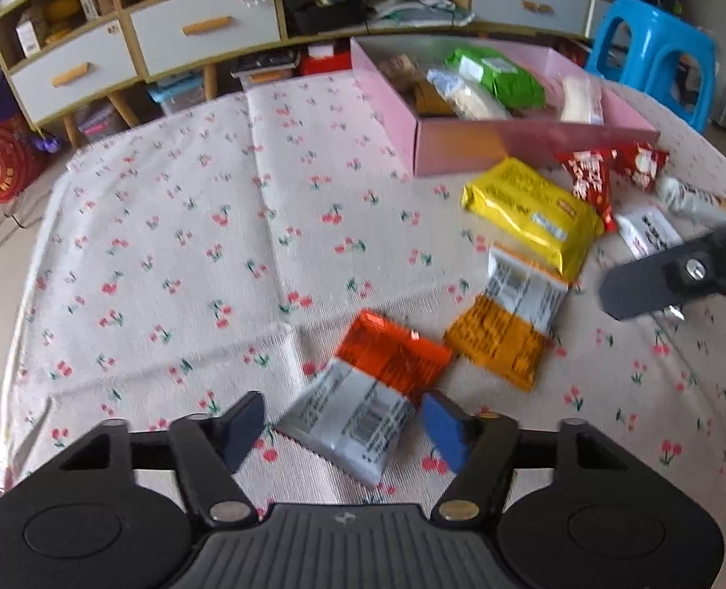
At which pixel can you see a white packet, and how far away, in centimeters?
(648,235), 21.5 centimeters

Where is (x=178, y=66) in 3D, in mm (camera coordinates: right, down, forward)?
(-470, -603, 799)

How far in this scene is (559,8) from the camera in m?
0.875

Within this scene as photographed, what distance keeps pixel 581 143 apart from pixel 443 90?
0.411 ft

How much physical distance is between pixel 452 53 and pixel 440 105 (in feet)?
0.386

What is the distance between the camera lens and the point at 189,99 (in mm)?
922

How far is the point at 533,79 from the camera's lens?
11.48 inches

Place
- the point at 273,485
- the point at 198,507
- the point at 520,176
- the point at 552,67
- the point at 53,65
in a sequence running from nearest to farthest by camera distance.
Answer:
1. the point at 198,507
2. the point at 273,485
3. the point at 520,176
4. the point at 552,67
5. the point at 53,65

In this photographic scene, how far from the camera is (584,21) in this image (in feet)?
3.008

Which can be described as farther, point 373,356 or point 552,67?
point 552,67

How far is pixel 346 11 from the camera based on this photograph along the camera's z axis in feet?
2.640

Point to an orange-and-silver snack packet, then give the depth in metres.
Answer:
[367, 397], 0.160 metres

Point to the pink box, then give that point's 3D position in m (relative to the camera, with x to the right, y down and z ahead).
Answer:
[503,142], at (0.099, -0.107, 0.245)

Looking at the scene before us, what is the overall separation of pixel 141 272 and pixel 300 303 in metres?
0.110

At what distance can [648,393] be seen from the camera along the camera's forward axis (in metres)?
0.162

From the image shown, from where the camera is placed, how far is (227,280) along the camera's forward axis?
21.2cm

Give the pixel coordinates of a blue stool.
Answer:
(654, 53)

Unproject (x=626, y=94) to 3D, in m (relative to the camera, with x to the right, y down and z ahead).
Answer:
(0.386, -0.292, 0.409)

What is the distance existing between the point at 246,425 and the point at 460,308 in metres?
0.126

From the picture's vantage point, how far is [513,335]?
17.6cm

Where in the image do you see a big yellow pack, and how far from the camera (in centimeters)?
(528,209), 21.4 centimeters

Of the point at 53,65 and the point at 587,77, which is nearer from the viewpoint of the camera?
the point at 587,77
